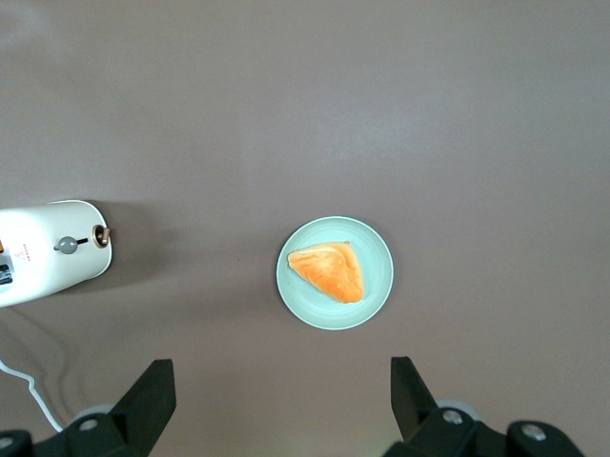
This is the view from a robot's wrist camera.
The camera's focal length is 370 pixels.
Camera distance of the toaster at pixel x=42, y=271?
about 48.2 cm

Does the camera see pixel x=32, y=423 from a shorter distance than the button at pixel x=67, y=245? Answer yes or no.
no

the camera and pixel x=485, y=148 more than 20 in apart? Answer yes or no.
yes

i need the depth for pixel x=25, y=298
about 49.0 cm

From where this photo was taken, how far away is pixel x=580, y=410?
about 69.6 cm

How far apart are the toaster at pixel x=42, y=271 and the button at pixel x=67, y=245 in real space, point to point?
about 4.5 cm

